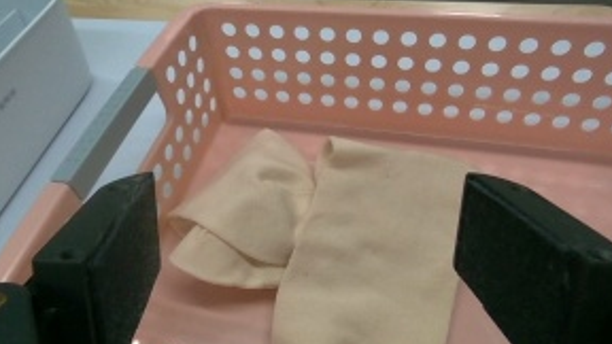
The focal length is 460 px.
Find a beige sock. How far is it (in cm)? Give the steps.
Location: (364, 302)
Opposite edges: (290, 264), (452, 299)
Size in pixels = sqrt((452 - 290)^2 + (299 - 264)^2) = 166 px
Real size: about 7.7 cm
Distance from the camera = focal length * real size / size in pixels = 460 * 7.7 / 166 = 21.3 cm
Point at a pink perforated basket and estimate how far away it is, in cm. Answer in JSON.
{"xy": [574, 102], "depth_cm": 25.2}
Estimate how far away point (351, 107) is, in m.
0.29
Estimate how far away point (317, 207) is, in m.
0.23
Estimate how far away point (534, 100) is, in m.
0.26
